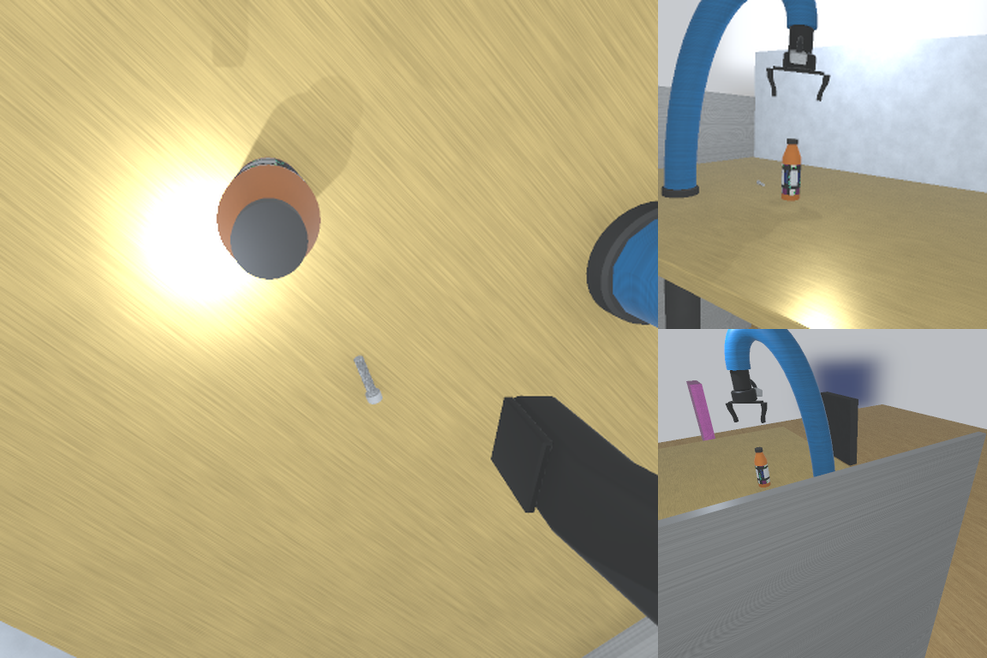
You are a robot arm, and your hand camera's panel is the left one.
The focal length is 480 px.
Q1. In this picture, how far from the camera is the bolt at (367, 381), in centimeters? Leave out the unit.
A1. 38.2

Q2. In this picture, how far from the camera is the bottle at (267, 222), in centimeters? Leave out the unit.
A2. 18.0

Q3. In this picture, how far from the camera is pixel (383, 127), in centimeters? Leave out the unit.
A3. 32.1

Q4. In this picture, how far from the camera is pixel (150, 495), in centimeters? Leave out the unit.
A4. 41.0

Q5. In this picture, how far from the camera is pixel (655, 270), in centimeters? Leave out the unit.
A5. 32.4

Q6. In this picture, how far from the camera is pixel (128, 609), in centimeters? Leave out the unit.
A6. 45.8

